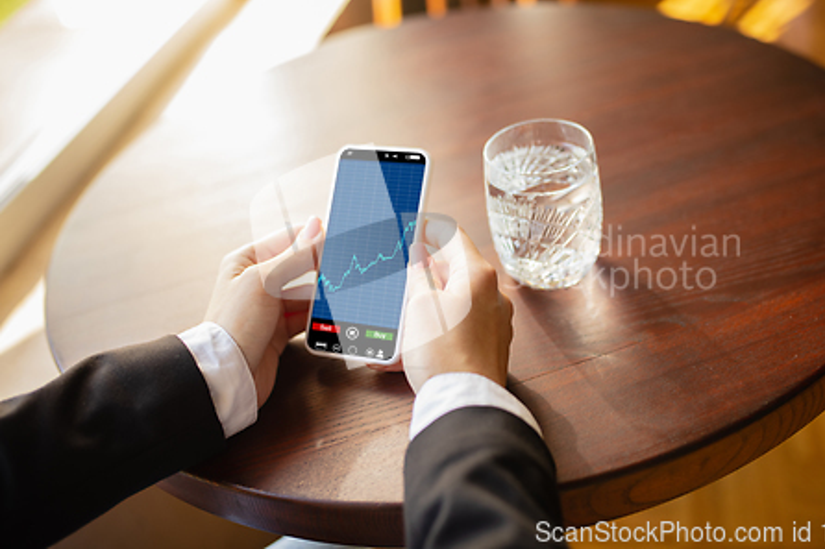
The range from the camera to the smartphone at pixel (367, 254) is 64.8 centimeters.
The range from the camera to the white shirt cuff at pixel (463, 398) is 56.2 centimeters.
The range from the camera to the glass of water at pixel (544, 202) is 64.6 centimeters.
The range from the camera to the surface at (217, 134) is 88.8 centimeters.
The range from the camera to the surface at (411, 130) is 84.8 centimeters.
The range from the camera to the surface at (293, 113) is 89.6 centimeters.
